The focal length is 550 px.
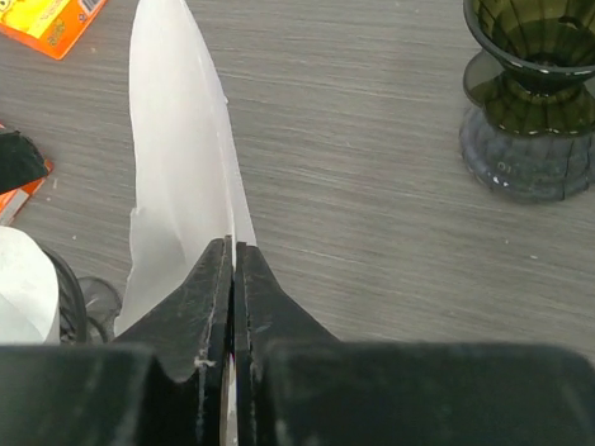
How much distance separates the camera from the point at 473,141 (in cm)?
44.0

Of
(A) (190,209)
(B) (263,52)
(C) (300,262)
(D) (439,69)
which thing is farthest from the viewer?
(B) (263,52)

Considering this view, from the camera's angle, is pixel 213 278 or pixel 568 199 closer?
pixel 213 278

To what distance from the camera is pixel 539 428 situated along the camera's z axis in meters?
0.033

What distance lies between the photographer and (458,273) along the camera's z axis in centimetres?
44.1

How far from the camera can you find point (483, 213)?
17.85 inches

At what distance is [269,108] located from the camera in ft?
1.715

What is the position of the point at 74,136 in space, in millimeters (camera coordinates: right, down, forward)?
(-235, -91, 554)

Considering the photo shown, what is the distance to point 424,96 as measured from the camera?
1.634 feet

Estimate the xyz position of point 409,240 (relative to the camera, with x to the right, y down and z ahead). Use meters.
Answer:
(0.089, 0.013, 0.456)

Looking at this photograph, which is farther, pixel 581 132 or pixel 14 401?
pixel 581 132

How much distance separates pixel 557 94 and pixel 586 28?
1.71 inches

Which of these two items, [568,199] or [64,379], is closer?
[64,379]

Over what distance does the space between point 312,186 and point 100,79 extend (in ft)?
0.898

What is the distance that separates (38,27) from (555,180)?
1.713ft

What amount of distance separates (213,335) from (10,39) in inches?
26.55

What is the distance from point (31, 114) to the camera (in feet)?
1.887

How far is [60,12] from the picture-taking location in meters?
0.564

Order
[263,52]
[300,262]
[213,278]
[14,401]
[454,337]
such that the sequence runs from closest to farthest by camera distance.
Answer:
[14,401]
[213,278]
[454,337]
[300,262]
[263,52]

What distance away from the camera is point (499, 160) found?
42.3cm

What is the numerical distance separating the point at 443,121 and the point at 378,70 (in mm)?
79

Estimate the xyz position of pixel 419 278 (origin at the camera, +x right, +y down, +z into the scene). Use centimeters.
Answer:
(9.4, 4.3, 44.4)

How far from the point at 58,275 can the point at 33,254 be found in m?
0.017
